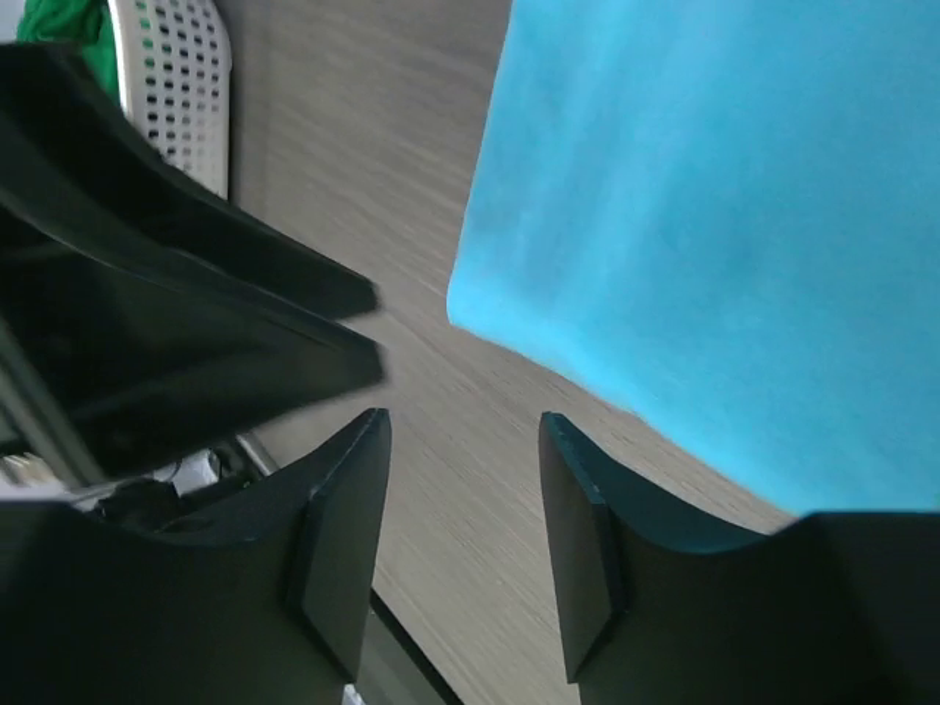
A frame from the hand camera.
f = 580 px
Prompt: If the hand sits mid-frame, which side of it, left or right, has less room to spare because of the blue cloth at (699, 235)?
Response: Right

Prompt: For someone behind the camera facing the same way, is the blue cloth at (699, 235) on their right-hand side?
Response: Yes

